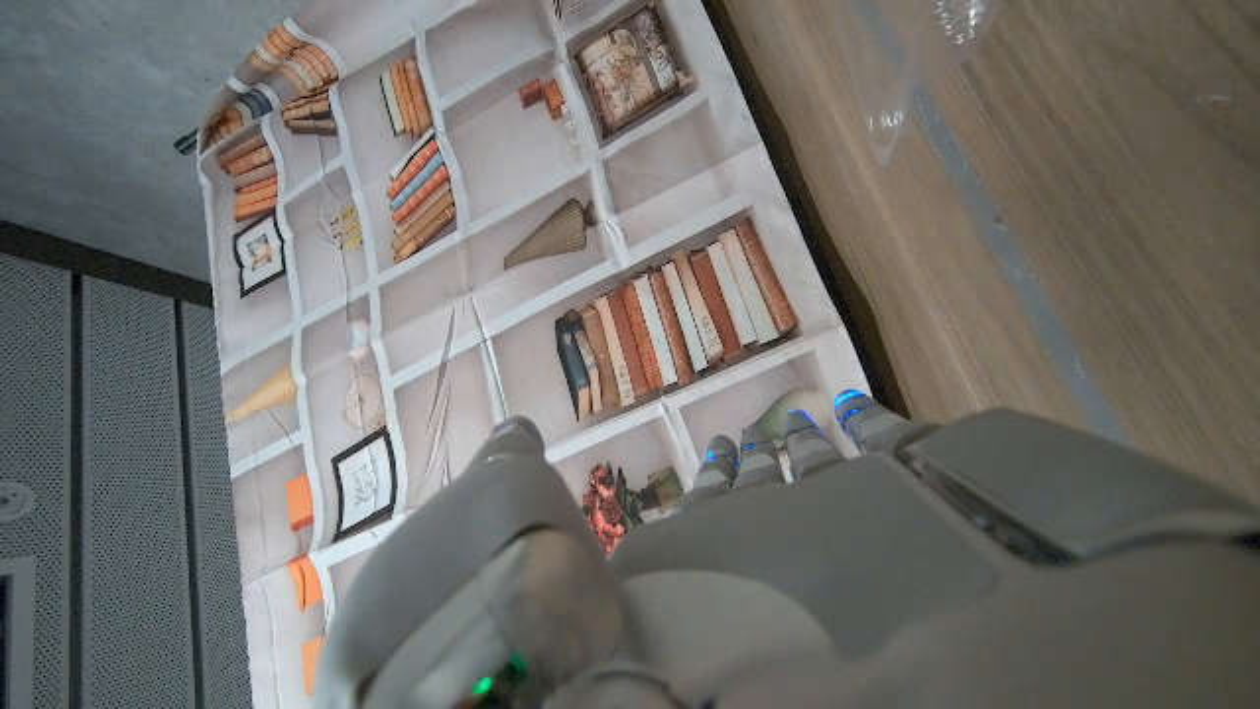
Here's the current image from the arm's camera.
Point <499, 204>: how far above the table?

36.0 cm

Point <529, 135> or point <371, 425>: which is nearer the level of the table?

point <529, 135>

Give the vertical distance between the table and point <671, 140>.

11.7 cm

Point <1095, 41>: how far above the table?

0.0 cm

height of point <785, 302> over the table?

7.1 cm

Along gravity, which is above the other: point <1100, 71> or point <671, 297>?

point <671, 297>

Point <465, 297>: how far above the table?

43.2 cm

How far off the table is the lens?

15.5 cm

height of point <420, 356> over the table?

51.5 cm

